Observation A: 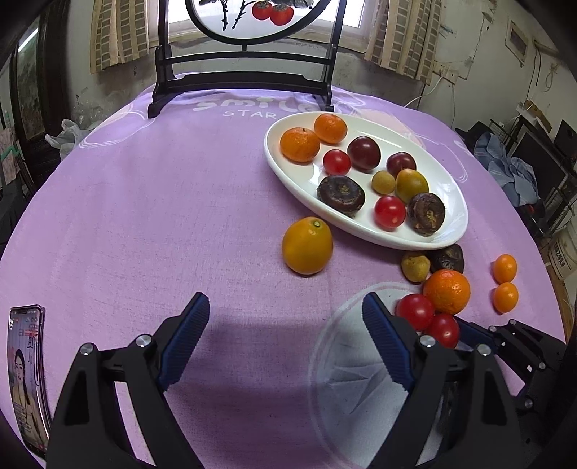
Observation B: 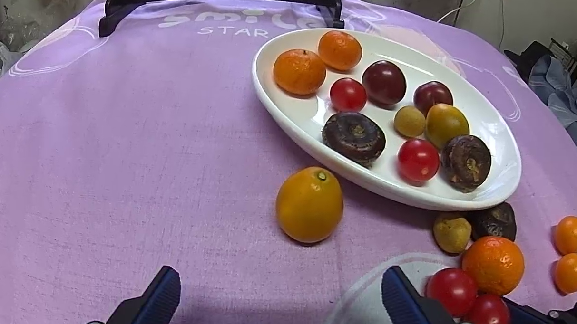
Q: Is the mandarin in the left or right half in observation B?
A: right
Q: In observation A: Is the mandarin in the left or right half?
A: right
